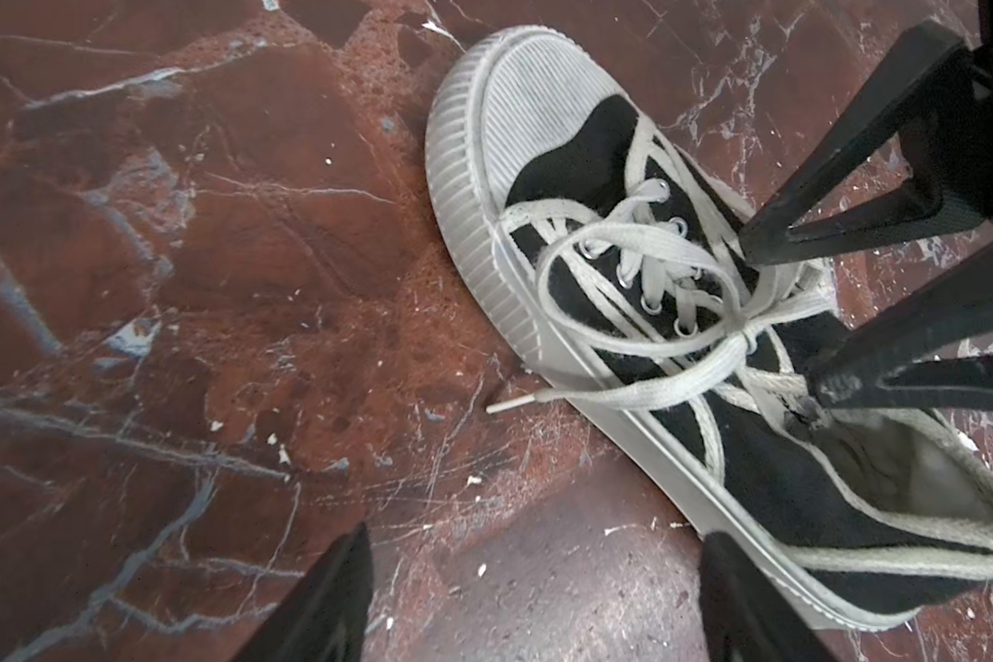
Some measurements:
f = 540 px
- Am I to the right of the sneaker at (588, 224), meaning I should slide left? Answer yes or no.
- No.
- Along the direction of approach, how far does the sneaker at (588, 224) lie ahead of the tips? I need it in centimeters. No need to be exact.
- 11 centimeters.
